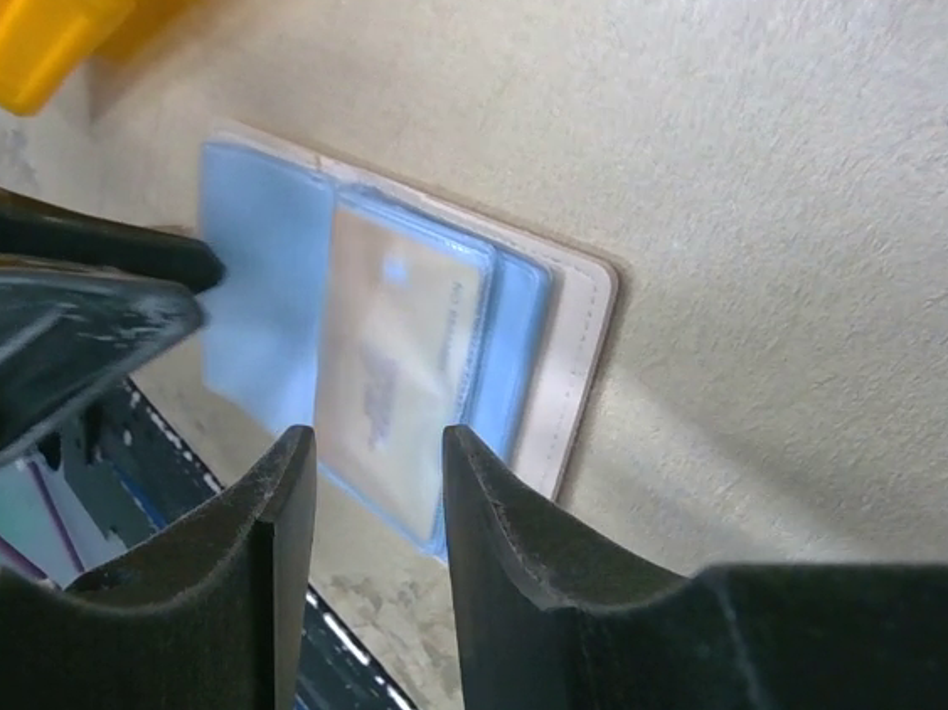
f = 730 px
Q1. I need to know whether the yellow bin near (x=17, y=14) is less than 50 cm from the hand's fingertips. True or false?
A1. true

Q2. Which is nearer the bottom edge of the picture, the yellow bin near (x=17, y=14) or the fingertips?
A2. the fingertips

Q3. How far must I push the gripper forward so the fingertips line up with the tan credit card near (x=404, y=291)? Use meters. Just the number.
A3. 0.062

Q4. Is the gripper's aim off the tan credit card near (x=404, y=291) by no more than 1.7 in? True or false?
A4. true

